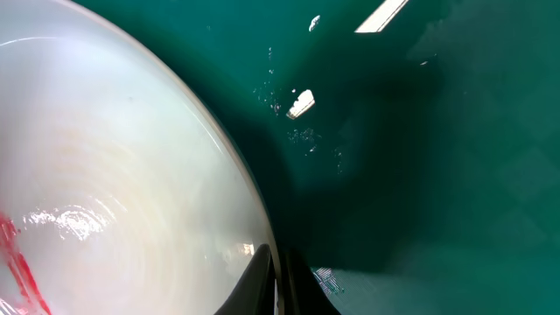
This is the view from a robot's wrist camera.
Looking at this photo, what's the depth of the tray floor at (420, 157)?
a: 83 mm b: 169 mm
a
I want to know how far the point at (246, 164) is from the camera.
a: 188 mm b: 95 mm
b
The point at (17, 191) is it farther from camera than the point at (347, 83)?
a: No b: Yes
b
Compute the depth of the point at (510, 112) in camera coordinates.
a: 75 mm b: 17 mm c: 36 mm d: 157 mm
a
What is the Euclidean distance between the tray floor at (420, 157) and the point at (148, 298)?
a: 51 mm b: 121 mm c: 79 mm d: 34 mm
b
